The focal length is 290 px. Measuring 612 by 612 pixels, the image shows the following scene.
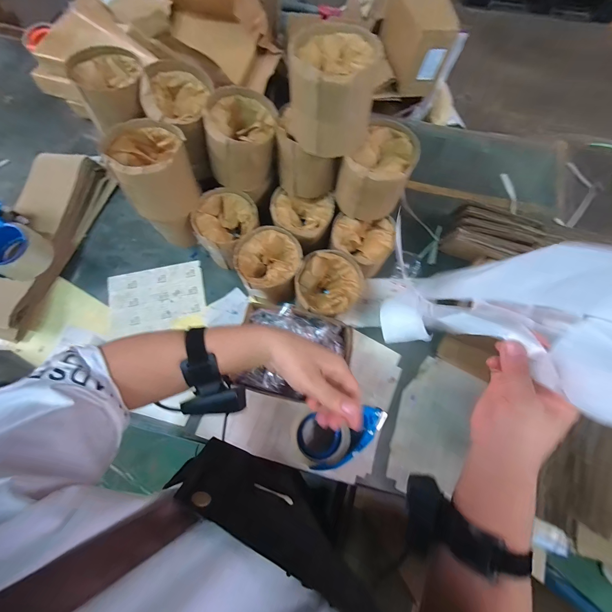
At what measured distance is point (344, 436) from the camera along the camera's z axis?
48.3 cm

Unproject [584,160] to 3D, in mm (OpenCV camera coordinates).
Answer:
(726, -378, 743)

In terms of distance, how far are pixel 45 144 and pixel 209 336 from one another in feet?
2.743

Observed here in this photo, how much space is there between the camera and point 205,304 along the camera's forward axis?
0.594 meters

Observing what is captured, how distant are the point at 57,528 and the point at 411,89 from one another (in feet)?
3.278

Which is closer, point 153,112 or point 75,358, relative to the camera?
point 75,358

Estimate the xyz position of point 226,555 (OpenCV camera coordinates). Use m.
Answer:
(-0.053, 0.166, 0.190)

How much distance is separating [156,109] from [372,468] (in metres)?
0.707

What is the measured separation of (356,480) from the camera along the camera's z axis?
0.511m

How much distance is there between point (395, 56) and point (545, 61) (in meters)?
1.709

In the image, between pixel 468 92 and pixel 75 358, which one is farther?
pixel 468 92

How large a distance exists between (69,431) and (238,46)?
0.780 metres

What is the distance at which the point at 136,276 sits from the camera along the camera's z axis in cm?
60.6

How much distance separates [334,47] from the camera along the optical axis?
397 mm

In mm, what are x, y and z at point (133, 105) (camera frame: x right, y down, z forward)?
(-300, -348, 496)

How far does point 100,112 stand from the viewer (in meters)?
0.494

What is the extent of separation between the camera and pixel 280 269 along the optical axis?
20.48 inches

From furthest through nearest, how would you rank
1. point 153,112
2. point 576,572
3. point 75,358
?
point 576,572
point 153,112
point 75,358

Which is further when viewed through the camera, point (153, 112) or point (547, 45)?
point (547, 45)

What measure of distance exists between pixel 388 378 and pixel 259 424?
0.260m

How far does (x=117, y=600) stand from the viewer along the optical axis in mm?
150

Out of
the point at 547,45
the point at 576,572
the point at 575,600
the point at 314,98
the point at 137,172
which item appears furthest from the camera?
the point at 547,45

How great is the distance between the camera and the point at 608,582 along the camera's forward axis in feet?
3.452
